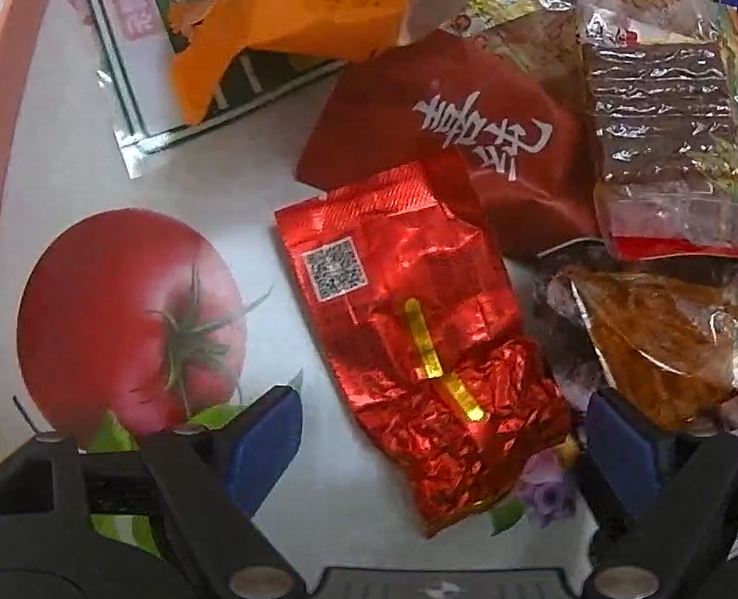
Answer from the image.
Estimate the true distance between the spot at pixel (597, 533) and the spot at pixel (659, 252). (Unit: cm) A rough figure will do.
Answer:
9
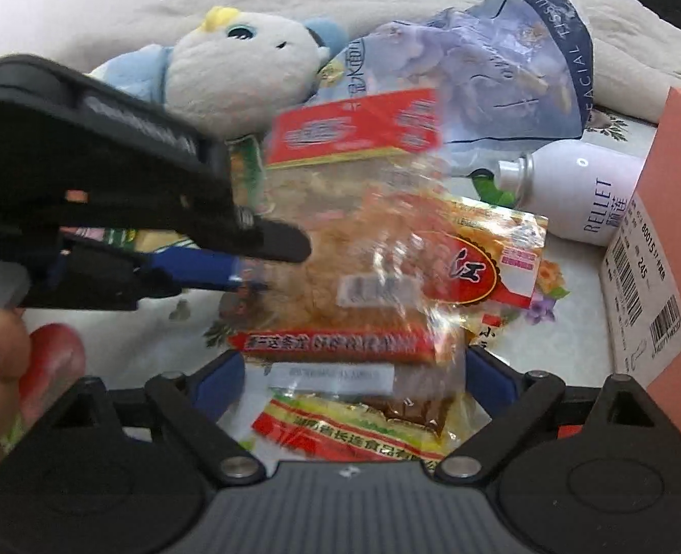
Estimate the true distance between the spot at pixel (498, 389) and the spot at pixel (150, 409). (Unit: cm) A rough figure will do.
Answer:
9
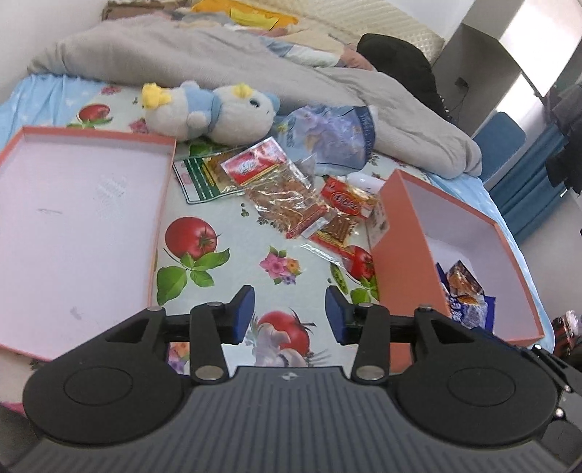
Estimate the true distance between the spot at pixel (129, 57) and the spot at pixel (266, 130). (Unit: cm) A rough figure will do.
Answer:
38
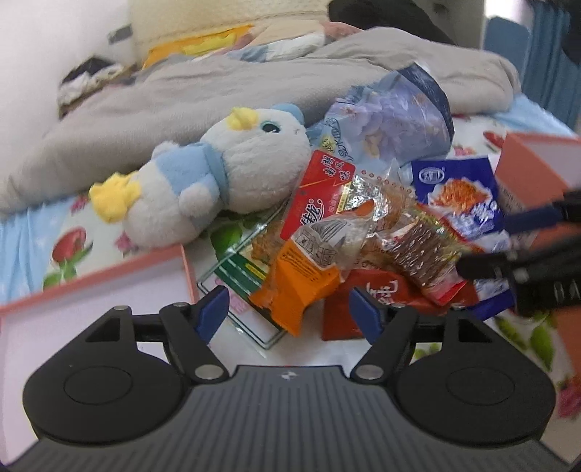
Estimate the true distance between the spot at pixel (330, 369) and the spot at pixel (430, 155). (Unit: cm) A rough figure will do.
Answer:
34
